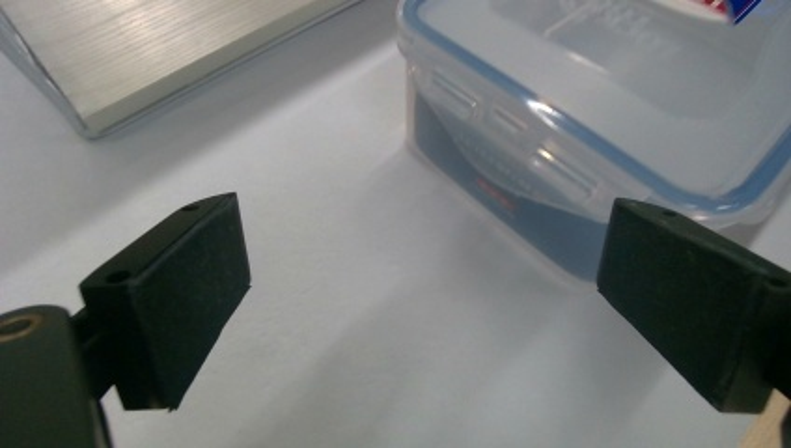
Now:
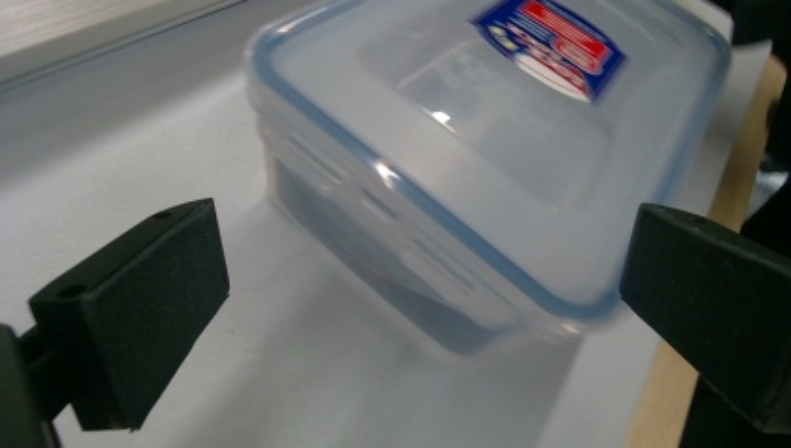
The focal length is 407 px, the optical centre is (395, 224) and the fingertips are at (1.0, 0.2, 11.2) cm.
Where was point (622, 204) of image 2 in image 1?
[768, 115]
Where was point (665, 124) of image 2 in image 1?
out of view
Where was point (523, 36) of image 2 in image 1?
out of view
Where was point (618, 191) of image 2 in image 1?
[765, 103]
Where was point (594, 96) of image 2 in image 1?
[733, 13]
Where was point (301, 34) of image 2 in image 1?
out of view
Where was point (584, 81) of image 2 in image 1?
[723, 0]
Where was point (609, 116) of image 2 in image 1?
[759, 39]
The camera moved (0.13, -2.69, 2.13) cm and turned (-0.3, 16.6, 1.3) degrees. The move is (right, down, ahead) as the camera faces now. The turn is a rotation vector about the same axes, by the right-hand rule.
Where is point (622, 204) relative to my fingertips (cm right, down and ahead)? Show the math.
Match in image 1: (768, 115)
Lens distortion: small
Corrected for the turn = (768, 115) rotated by (0.3, -16.6, -1.3) degrees = (591, 127)
Parallax in y = 127 − 204 = -77 px
Pixels from centre = 127 − 224 = -97 px
Depth = (focal length × move down − pixels from centre × move ahead) / parallax = (407 × (-2.69) − (-97) × 2.13) / (-77) = (-1094.83 − (-206.61)) / (-77) = -888.22 / (-77) = 11.5 cm
Right of the camera = (x − centre x) × depth / focal length = (622 − 395) × 11.5 / 407 = 6.4 cm
Down from the camera = (y − centre y) × depth / focal length = (204 − 224) × 11.5 / 407 = -0.6 cm
Offset = (right, down, depth) − fingertips = (6.4, -0.6, 11.5) − (1.0, 0.2, 11.2) = (5.4, -0.8, 0.3) cm
Between the fingers? no
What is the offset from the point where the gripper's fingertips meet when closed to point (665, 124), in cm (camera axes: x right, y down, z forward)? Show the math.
Match in image 1: out of view, so can't triangulate
Depth ≈ 14.3 cm
Right of the camera = (x − centre x) × depth / focal length = (665 − 395) × 14.3 / 407 = 9.5 cm
Down from the camera = (y − centre y) × depth / focal length = (124 − 224) × 14.3 / 407 = -3.5 cm
Offset = (right, down, depth) − fingertips = (9.5, -3.5, 14.3) − (1.0, 0.2, 11.2) = (8.5, -3.7, 3.1) cm
Between the fingers? no
